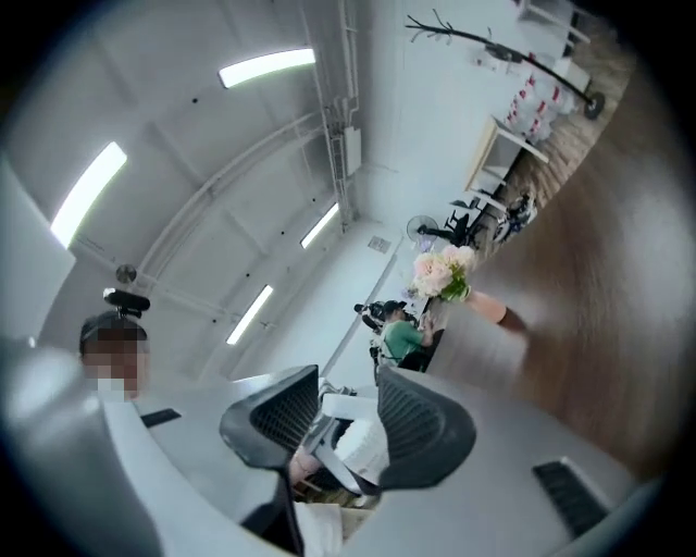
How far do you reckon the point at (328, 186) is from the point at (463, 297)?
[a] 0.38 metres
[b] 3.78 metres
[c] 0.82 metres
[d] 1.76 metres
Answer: [b] 3.78 metres
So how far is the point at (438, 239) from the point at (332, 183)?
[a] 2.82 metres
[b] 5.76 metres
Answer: [a] 2.82 metres
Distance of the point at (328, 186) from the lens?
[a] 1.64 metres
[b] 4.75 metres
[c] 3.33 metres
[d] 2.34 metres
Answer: [c] 3.33 metres
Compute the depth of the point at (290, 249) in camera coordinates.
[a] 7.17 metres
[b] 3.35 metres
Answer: [b] 3.35 metres
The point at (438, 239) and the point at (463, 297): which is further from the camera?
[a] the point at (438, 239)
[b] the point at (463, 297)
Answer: [a] the point at (438, 239)
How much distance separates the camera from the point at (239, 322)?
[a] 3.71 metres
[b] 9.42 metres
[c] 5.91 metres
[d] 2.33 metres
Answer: [d] 2.33 metres
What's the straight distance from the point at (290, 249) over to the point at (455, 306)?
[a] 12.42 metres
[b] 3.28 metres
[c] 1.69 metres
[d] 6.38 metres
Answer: [b] 3.28 metres
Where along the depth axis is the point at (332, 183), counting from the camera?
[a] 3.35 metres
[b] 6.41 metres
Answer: [a] 3.35 metres
